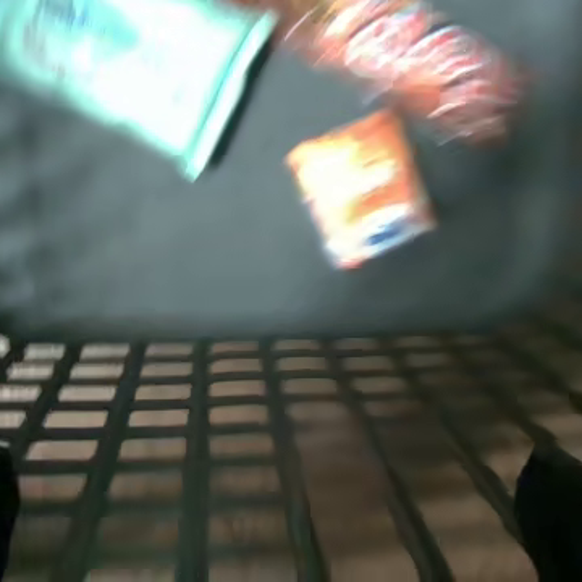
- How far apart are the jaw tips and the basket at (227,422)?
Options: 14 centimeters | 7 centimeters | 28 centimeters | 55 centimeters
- 14 centimeters
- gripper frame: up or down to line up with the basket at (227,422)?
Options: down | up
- down
